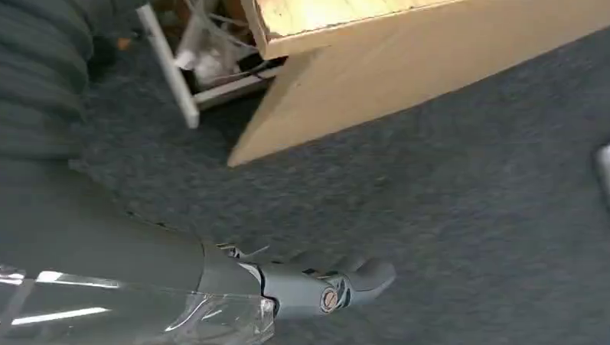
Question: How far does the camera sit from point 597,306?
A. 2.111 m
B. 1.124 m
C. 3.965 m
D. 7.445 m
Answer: B.

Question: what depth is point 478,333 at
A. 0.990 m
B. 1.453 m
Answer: A.

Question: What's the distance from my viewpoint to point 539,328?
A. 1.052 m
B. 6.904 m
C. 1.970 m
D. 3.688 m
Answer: A.

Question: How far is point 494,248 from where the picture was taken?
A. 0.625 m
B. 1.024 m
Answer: B.

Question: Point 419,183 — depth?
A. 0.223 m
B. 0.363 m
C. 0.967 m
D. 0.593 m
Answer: C.

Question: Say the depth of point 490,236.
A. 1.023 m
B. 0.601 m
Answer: A.

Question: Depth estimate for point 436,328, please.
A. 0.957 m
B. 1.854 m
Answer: A.

